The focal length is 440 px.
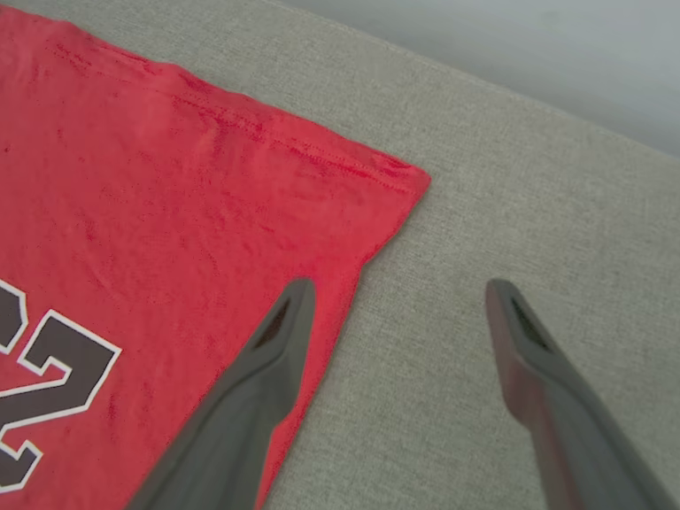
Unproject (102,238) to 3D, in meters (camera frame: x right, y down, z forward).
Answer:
(-0.121, -0.008, 0.236)

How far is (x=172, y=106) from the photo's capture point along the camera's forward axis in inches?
9.98

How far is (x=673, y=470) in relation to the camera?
0.617 ft

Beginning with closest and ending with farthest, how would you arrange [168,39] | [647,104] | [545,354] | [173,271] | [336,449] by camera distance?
[545,354], [336,449], [173,271], [168,39], [647,104]

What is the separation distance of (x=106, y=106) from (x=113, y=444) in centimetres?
17.9

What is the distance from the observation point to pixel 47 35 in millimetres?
275

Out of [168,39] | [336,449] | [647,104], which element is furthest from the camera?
[647,104]

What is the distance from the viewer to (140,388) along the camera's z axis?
0.713ft

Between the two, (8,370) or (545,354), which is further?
(8,370)

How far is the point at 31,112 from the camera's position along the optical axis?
259 millimetres

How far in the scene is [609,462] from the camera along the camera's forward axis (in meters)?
0.058

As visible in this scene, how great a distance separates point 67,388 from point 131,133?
136 millimetres

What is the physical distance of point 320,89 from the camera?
9.98 inches

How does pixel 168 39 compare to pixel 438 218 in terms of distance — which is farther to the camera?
pixel 168 39

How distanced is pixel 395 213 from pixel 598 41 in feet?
0.952

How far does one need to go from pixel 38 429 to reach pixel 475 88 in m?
0.291

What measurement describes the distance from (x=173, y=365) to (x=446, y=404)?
0.133m

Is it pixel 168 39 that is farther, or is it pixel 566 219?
pixel 168 39

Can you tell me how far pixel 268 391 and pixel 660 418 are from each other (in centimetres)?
21.3

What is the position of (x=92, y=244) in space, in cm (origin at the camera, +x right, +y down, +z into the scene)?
(-12.6, -0.5, 23.6)

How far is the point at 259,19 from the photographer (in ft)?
0.893

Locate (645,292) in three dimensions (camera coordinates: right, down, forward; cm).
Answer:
(16.1, 2.0, 20.9)

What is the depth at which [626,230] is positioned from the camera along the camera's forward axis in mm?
218
